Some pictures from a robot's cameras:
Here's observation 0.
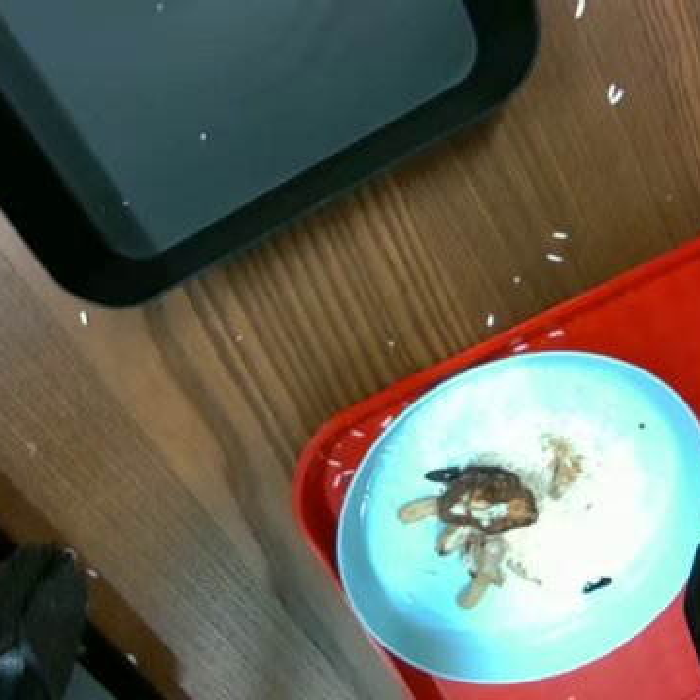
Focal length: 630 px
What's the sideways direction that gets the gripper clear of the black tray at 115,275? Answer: Right.
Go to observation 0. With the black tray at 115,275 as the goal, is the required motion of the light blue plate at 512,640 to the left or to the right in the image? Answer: Left.
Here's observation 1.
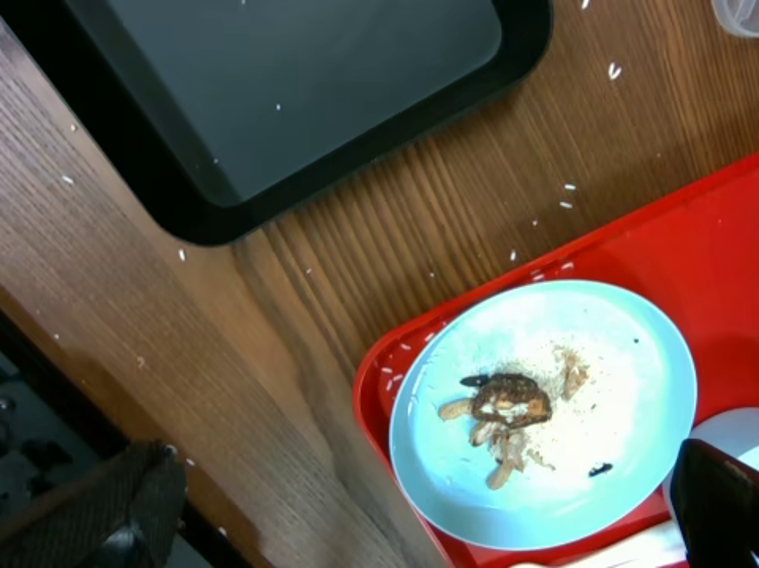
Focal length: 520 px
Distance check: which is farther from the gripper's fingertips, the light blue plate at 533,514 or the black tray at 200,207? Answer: The light blue plate.
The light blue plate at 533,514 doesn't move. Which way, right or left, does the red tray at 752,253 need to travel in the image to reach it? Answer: Left.
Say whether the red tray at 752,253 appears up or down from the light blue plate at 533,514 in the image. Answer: Up.
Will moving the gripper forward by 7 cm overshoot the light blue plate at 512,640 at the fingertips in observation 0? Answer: No.
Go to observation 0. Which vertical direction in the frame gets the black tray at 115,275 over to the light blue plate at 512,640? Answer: Down.
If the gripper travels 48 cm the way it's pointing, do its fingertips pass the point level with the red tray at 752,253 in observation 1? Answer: Yes.
